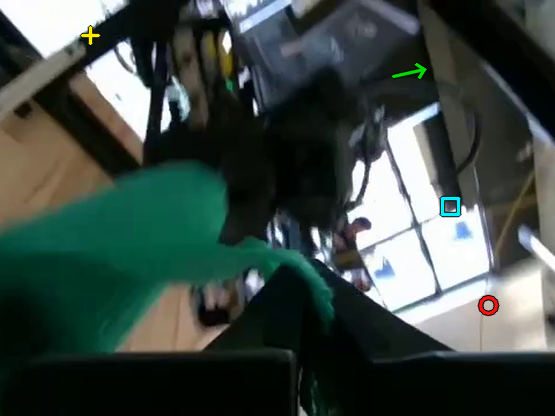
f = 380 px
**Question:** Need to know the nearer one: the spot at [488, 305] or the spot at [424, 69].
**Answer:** the spot at [424, 69]

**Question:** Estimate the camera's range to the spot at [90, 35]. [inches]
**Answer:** approx. 18.5 inches

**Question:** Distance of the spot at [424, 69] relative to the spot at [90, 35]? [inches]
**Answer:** approx. 136.9 inches

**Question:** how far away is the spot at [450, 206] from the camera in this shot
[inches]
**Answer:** approx. 157.7 inches

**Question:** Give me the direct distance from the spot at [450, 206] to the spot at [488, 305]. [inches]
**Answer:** approx. 55.1 inches

